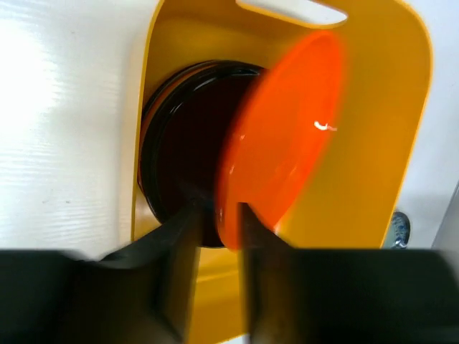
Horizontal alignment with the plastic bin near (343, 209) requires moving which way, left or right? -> Aligning the TCP with the plastic bin near (343, 209) requires a shift to the right.
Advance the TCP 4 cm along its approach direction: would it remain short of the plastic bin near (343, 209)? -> Yes.
